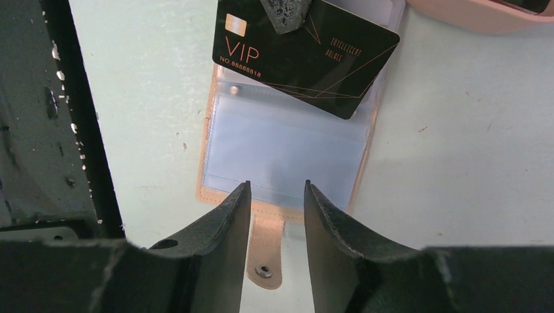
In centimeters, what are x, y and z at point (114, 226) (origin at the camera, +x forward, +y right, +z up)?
(20.1, -11.8, -5.0)

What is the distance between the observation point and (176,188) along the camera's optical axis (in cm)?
19.2

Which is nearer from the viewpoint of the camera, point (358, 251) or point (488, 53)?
point (358, 251)

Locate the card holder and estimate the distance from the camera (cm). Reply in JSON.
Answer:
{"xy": [287, 153], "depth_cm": 17.6}

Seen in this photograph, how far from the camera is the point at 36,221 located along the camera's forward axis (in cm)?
19.8

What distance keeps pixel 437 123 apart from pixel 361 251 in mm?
143

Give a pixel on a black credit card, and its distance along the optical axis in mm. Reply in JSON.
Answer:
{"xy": [304, 52], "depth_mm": 139}

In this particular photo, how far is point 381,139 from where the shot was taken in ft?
0.59

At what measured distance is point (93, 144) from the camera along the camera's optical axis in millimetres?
187

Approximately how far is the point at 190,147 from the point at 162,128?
0.072 feet

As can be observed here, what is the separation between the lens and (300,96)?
15.7 centimetres

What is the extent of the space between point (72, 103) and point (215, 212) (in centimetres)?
14.6

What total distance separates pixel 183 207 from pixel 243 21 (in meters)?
0.13

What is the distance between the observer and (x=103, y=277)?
0.03 meters

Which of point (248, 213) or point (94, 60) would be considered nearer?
point (248, 213)

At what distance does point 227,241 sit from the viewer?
3.17 inches

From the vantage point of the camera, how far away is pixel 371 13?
0.15m

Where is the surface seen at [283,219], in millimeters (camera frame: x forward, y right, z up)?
(190, 3, -42)

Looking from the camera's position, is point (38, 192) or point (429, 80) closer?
point (429, 80)
